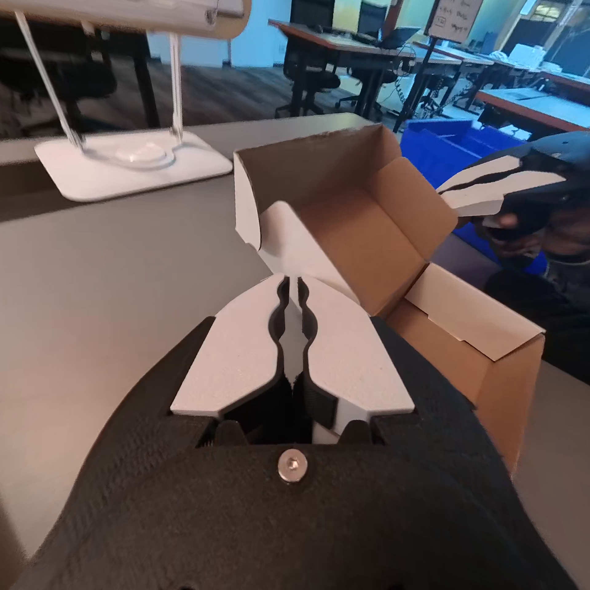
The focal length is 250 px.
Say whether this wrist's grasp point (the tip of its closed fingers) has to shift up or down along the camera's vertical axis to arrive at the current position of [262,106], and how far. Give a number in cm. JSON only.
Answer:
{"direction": "up", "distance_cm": 227.6}

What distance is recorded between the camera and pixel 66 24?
102.0 centimetres

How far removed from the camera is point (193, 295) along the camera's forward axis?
23.3 cm

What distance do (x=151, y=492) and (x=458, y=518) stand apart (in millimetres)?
55

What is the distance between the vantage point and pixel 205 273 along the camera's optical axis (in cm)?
25.3

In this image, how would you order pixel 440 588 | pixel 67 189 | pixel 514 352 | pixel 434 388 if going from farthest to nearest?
pixel 67 189
pixel 514 352
pixel 434 388
pixel 440 588

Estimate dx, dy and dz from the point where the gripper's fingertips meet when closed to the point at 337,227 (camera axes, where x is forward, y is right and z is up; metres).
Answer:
(0.053, 0.034, 0.044)

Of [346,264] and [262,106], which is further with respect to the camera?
[262,106]

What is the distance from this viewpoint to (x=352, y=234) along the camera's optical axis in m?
0.201

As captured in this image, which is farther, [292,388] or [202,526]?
[292,388]

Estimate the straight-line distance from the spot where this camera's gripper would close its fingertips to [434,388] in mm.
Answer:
92

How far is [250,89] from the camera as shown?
133.32 inches

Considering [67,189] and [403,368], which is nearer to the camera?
[403,368]

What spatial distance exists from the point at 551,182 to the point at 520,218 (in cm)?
2.9

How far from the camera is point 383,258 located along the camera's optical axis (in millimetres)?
206

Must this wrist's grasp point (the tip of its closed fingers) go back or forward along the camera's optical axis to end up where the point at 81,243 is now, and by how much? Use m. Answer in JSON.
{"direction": "forward", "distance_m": 0.107}

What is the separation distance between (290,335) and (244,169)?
140mm

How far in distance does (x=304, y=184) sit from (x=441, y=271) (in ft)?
0.501

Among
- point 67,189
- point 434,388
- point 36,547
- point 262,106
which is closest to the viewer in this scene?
point 434,388

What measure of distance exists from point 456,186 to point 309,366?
225mm

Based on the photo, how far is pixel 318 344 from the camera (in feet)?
0.272

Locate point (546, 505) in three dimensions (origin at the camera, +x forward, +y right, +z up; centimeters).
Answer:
(17.0, 17.3, -14.4)

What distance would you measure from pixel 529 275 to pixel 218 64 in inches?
207.82

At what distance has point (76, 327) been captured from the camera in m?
0.196

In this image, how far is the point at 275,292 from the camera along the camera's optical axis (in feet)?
0.358

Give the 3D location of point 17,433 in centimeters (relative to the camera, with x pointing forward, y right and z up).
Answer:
(14.8, -16.6, -8.3)

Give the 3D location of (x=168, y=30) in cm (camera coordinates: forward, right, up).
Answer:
(27.4, -14.0, 29.3)
